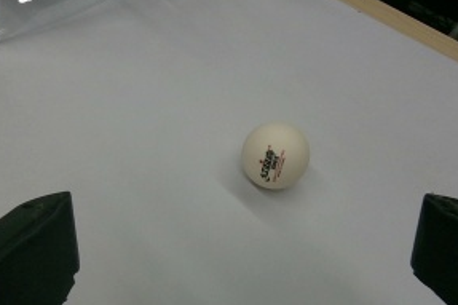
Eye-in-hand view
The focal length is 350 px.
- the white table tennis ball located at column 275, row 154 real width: 3.7 cm.
